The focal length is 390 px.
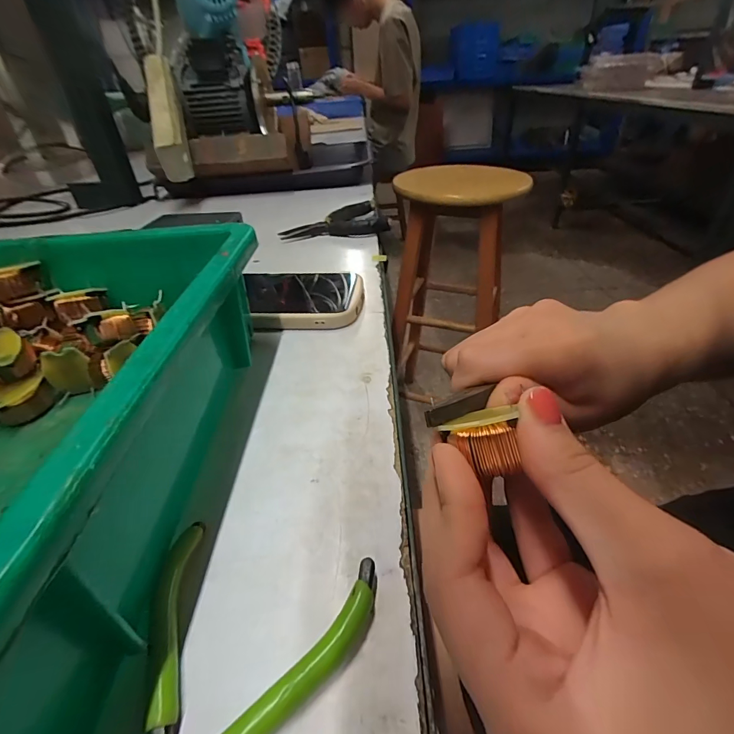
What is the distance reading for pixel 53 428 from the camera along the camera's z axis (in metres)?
0.22

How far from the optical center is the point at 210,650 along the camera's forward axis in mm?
130

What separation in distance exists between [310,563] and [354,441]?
6.5cm

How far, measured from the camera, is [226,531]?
0.16m

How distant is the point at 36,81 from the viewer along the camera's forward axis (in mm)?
1115

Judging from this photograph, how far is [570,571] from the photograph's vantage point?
125 mm

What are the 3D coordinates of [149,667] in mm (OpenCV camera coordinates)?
(-68, 94, 122)

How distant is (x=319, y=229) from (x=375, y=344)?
0.800 feet

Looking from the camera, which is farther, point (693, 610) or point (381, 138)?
point (381, 138)

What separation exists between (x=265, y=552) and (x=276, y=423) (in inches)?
2.88

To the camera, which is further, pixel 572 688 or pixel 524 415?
pixel 524 415

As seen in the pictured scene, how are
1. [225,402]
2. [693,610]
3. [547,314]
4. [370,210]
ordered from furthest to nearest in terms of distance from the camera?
[370,210] → [225,402] → [547,314] → [693,610]

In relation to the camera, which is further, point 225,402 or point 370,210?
point 370,210

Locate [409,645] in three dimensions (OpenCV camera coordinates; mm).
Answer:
(14, 91, 128)

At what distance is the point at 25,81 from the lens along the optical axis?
110.7cm

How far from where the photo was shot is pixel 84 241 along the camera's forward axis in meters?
0.25

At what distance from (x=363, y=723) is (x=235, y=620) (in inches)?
2.09

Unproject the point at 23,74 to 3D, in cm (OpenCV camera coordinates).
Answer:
(-95.8, -81.7, 108.9)

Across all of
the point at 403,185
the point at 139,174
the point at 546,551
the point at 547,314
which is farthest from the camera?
the point at 139,174

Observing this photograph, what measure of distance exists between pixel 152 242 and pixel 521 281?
1914mm

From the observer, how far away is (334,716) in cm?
11.5

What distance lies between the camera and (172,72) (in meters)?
0.61

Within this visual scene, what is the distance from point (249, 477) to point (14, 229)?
2.133ft
